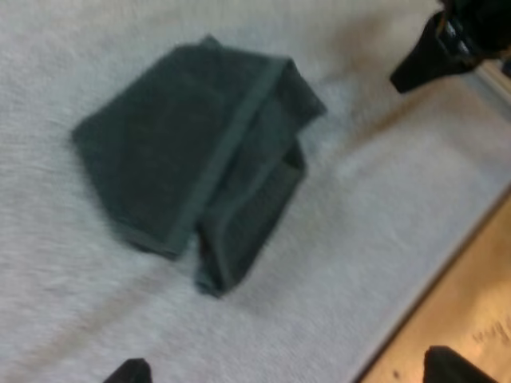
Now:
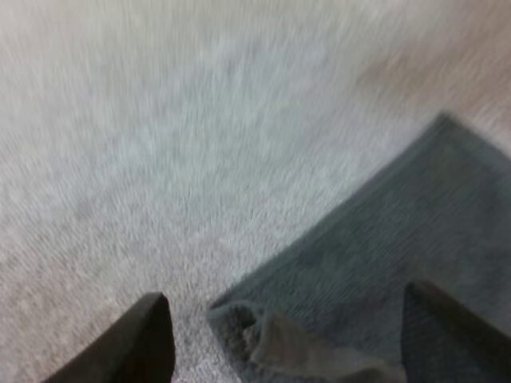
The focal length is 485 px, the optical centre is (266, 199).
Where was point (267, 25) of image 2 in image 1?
out of view
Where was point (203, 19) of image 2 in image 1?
out of view
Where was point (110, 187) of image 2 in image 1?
out of view
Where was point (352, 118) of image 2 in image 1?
out of view
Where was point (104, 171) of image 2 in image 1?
out of view
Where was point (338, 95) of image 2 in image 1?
out of view
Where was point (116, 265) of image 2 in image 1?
out of view
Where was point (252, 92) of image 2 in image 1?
out of view
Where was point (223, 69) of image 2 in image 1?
out of view
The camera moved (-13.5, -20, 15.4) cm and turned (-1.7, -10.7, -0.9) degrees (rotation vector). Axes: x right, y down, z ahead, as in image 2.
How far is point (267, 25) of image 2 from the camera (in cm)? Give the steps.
In image 1: out of view, so can't triangulate
Depth by eye ≈ 32.3 cm
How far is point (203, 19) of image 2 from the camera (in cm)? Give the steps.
In image 1: out of view, so can't triangulate
Depth by eye ≈ 32.1 cm
